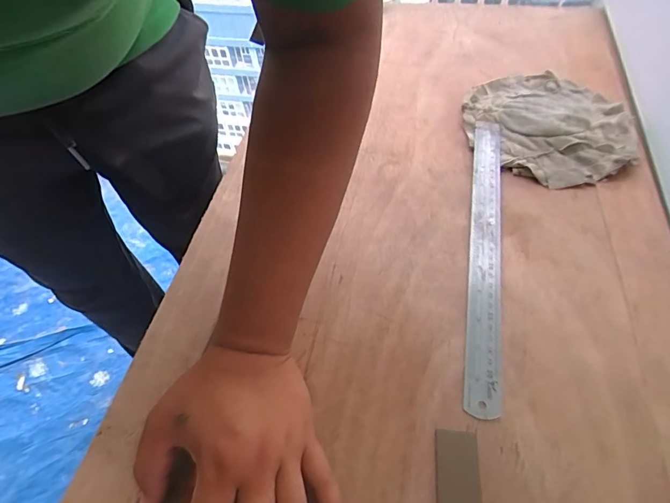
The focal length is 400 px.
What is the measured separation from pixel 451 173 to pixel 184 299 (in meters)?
0.30

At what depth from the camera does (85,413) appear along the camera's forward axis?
916 millimetres

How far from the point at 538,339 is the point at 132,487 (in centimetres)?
32.5

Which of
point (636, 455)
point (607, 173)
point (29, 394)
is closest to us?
point (636, 455)

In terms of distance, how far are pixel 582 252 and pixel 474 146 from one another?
0.16 m

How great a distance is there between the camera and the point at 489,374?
0.31 meters

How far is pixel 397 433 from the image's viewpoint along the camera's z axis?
0.946 ft

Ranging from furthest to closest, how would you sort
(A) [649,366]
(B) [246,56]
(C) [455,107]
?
(B) [246,56] → (C) [455,107] → (A) [649,366]

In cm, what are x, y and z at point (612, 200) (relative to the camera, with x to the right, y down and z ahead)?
(27.5, -5.1, 39.8)

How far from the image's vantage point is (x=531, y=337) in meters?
0.33

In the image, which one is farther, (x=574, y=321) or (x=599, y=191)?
(x=599, y=191)

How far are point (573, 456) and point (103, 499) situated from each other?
0.32 m

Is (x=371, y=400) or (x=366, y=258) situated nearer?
(x=371, y=400)

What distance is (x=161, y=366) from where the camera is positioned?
329 mm

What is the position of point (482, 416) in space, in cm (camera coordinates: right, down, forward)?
(10.7, 12.0, 29.1)

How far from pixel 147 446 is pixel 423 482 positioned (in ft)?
0.60

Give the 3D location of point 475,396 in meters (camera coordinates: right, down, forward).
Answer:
(0.105, 0.108, 0.300)

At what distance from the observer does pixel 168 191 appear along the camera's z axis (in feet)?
1.72

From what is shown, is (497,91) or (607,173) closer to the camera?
(607,173)

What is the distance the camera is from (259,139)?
293mm

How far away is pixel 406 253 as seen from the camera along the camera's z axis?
0.38m

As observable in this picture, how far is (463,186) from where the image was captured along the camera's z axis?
1.369ft

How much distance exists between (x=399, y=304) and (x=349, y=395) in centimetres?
8.9
